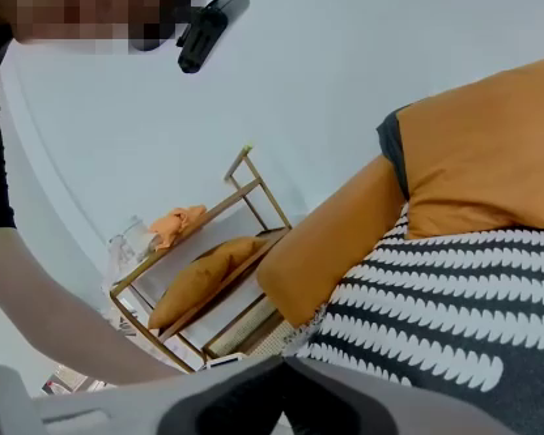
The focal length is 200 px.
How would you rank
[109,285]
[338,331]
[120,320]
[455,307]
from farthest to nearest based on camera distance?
1. [120,320]
2. [109,285]
3. [338,331]
4. [455,307]

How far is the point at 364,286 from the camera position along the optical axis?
1.075 feet

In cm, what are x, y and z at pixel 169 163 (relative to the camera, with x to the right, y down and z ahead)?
(-48.1, -26.3, 89.8)

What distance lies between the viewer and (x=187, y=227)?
605mm

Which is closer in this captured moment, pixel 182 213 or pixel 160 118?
pixel 182 213

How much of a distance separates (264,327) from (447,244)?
88.9cm

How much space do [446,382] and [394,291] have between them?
0.17 metres

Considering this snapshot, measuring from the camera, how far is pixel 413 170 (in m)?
0.41

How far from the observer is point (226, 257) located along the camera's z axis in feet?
2.18

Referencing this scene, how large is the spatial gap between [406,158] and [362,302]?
380 mm

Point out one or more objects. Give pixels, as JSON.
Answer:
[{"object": "blanket", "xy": [494, 319]}, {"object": "orange cushion", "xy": [519, 146]}]

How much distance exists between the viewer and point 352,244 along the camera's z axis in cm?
42.5

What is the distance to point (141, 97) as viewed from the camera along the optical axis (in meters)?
0.86

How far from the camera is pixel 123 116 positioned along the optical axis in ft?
2.68

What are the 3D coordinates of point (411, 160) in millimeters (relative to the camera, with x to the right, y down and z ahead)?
(332, -152, 420)

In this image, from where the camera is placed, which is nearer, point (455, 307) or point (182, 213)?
point (455, 307)

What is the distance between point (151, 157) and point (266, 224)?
0.65 m

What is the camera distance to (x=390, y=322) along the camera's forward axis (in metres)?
0.24
